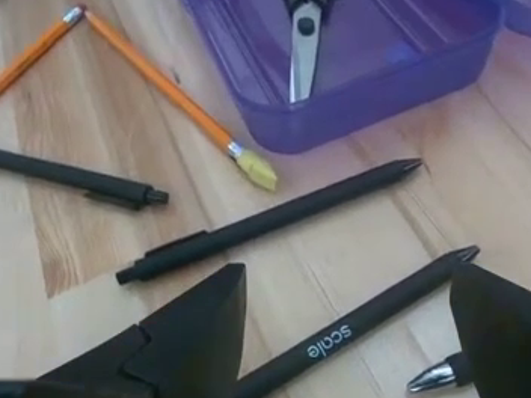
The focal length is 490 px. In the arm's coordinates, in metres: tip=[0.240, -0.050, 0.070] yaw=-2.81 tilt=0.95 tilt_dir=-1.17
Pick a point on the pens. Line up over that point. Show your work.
Pens: pixel (338, 330)
Spot straight below the gripper: (356, 380)
Gap right in the image ≈ -0.006 m
Gap up in the image ≈ 0.017 m
Image right, in the arm's axes = (cos(yaw), sin(yaw)) = (cos(-2.81), sin(-2.81)) = (-0.946, -0.326)
Image up, in the arm's axes = (-sin(yaw), cos(yaw)) = (0.326, -0.946)
Move = gap right × image right + gap up × image up = -0.006 × (-0.946, -0.326) + 0.017 × (0.326, -0.946) = (0.011, -0.014) m
Target = tip + move = (0.240, -0.050) + (0.011, -0.014) = (0.251, -0.064) m
Length of the move = √(0.011² + (-0.014)²) = 0.018 m
Lined up before moving (within 0.02 m)? 0.018 < 0.02, so yes
